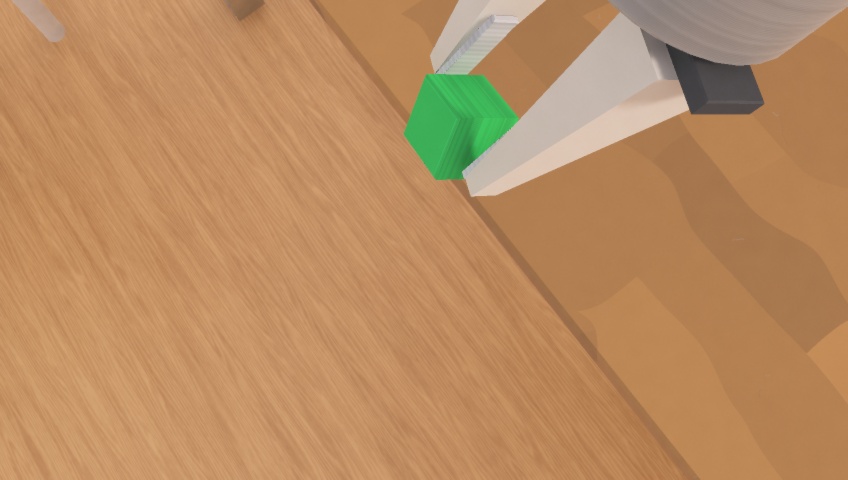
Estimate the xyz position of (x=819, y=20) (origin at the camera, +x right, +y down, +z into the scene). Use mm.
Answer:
(84, -47, 258)

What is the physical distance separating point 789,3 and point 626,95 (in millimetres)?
46

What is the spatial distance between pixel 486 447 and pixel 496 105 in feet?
3.55

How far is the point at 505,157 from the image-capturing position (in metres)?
0.33

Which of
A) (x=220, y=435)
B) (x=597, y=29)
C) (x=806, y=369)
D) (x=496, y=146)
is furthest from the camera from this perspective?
(x=220, y=435)

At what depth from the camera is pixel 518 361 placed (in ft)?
4.68

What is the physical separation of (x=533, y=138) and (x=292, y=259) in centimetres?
122.4

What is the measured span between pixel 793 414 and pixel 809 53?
0.20 meters

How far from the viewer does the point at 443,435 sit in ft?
4.64

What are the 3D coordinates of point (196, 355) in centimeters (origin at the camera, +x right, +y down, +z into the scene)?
(-28.2, 14.3, 150.3)

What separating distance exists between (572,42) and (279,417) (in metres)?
0.87

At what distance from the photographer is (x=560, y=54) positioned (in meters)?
0.69

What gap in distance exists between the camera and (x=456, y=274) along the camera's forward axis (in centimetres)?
147.9

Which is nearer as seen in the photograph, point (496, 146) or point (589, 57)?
point (589, 57)

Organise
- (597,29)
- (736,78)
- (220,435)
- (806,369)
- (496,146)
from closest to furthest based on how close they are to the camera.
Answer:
(736,78) → (496,146) → (806,369) → (597,29) → (220,435)

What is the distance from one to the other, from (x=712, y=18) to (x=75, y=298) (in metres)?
1.41

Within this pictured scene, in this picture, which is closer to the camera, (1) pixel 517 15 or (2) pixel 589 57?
(2) pixel 589 57

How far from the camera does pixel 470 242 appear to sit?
4.887 feet

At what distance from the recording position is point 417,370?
144.6 centimetres

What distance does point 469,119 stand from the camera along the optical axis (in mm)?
345

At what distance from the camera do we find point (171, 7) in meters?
1.69

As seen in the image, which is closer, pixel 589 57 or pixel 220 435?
pixel 589 57

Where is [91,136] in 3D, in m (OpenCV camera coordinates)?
(-0.449, -0.140, 1.641)
